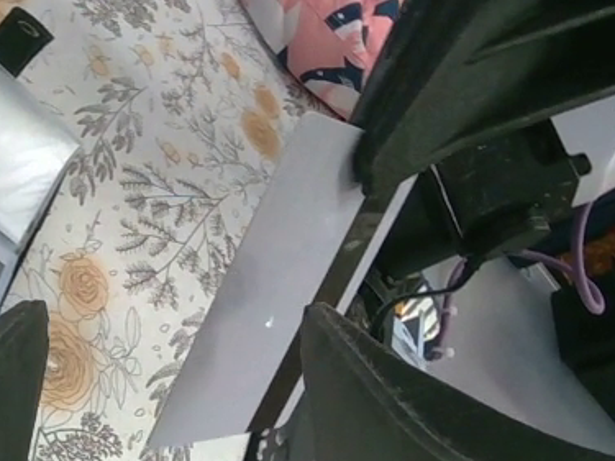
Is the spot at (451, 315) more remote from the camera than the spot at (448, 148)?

yes

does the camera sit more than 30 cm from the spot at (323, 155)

no

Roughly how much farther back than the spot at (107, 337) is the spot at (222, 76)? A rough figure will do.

18 cm

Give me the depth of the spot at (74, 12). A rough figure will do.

38 cm

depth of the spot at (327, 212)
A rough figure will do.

16 cm

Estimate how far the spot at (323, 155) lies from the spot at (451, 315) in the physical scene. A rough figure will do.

46 cm

